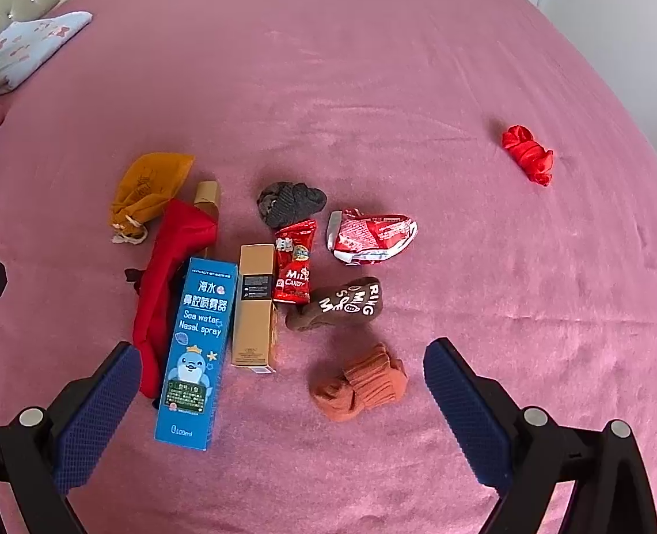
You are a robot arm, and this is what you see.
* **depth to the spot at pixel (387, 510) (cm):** 26.4
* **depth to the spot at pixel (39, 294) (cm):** 35.7
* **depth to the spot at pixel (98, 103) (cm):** 54.1
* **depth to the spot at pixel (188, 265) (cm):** 31.6
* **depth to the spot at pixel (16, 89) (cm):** 61.3
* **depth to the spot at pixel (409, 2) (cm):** 75.3
